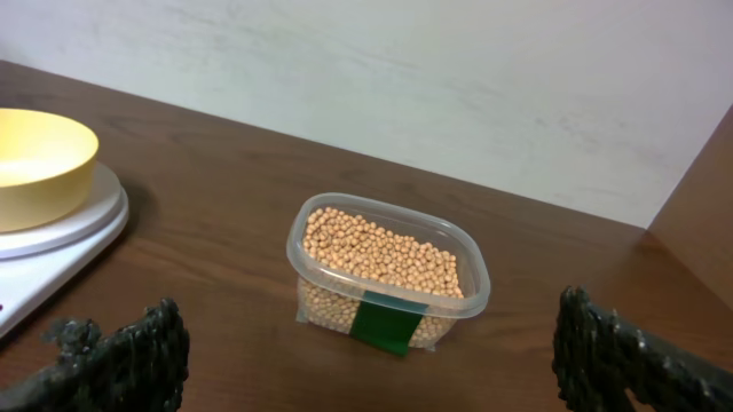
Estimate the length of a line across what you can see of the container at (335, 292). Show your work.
Actual span ≈ 14.9 cm
Edge pixels: (287, 251), (488, 294)
Span in pixels = √((488 - 287)² + (294 - 251)²) = 206 px
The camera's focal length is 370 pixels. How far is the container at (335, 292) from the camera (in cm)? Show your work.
Distance from the camera = focal length · actual span / span in pixels = 370 · 14.9 / 206 = 26.8 cm
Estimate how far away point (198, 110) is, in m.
0.593
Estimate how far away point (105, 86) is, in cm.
57.6
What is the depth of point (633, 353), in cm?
6.6
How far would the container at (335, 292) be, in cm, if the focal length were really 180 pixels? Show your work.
Distance from the camera = focal length · actual span / span in pixels = 180 · 14.9 / 206 = 13.0 cm
